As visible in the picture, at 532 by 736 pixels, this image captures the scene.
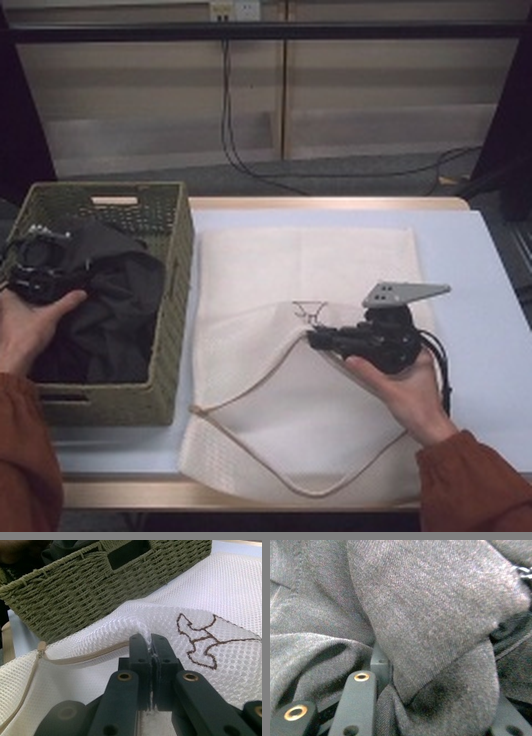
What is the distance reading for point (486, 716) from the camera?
5.7cm

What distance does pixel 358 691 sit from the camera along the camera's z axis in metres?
0.068

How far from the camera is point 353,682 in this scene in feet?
0.238

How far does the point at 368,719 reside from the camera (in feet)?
0.183

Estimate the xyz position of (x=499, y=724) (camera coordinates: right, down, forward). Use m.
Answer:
(0.031, 0.028, 0.058)

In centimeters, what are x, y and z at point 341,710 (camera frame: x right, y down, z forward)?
(-2.0, 2.5, 5.9)

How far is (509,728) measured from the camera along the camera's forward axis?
58 millimetres

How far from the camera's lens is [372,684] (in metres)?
0.071

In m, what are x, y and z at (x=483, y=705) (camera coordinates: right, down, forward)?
(0.026, 0.022, 0.058)

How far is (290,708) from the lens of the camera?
58 millimetres

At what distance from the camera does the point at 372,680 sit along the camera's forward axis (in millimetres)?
73

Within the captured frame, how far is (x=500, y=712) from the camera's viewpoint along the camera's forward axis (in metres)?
0.062
